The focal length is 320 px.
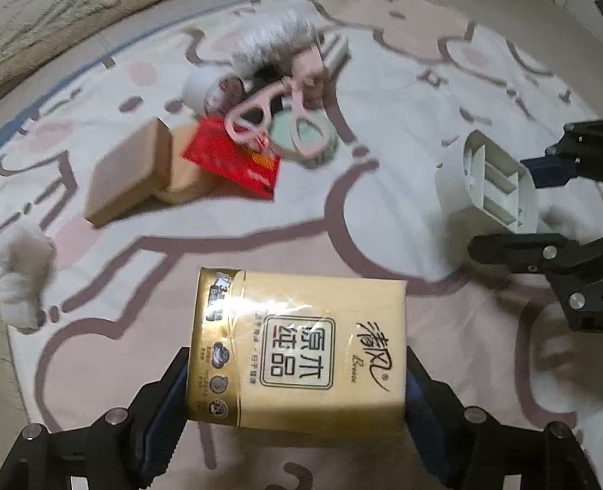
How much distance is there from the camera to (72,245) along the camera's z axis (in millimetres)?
190

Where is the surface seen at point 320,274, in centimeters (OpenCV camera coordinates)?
(1.1, 1.6, 17.5)

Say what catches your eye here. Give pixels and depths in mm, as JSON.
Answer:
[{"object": "red packet", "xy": [237, 160], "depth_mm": 196}, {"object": "bed sheet", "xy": [399, 87], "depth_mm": 266}, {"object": "tissue pack", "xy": [298, 350], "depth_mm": 94}]

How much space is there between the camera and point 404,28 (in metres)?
0.33

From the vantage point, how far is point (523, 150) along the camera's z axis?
23.2 cm

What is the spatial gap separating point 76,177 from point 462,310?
1.012ft

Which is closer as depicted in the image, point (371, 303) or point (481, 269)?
point (371, 303)

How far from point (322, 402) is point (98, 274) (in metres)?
0.17

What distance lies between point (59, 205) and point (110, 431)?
23.1 centimetres

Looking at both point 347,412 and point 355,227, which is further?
point 355,227

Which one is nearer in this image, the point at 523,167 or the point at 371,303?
the point at 371,303

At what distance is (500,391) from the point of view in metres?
0.14

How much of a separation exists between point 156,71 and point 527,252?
0.35m

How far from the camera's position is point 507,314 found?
0.527 feet

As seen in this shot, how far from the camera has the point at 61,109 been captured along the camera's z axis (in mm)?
252

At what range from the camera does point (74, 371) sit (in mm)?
147

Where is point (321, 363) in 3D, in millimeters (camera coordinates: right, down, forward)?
(6, 37, 93)

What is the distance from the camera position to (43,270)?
17.4cm
